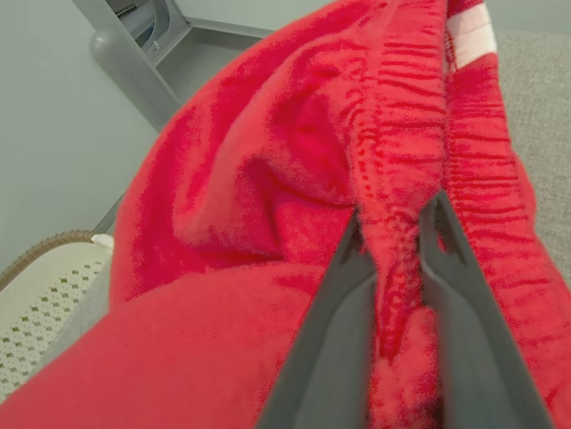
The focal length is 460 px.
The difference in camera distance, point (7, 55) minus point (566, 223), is 33.8 cm.
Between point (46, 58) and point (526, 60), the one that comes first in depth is point (526, 60).
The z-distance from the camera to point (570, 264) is 13.6 cm.
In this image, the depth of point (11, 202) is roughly 55.2 cm.
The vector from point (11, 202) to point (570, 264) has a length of 56.8 cm.
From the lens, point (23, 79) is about 50.4 cm away.
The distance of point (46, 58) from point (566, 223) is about 53.3 cm.
